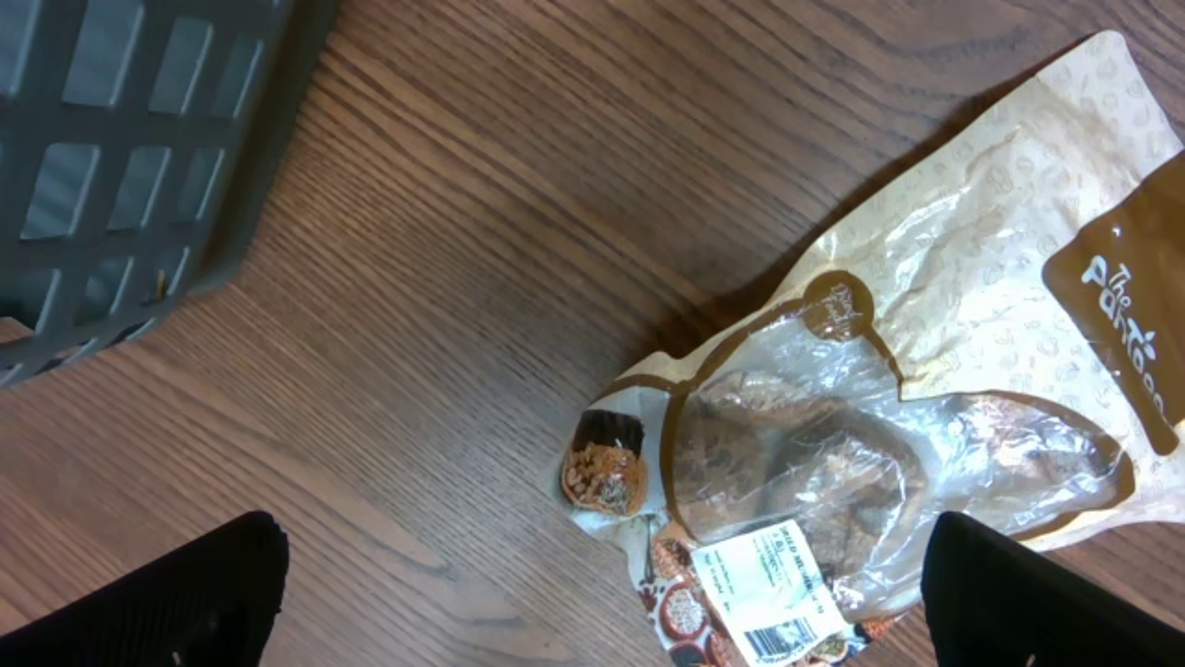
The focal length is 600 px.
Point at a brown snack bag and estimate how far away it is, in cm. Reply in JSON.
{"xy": [948, 377], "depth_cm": 18.4}
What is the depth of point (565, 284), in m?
0.228
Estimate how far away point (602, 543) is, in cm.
24.8
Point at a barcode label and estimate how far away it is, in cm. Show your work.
Position in the image: (767, 591)
Endpoints: (722, 618), (817, 570)
Size in pixels = √((817 − 722)² + (618 − 570)²) = 106 px
Actual size ≈ 3.7 cm
Distance from the camera = focal length × actual size / size in pixels = 600 × 3.7 / 106 = 20.9 cm
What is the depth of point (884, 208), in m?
0.186
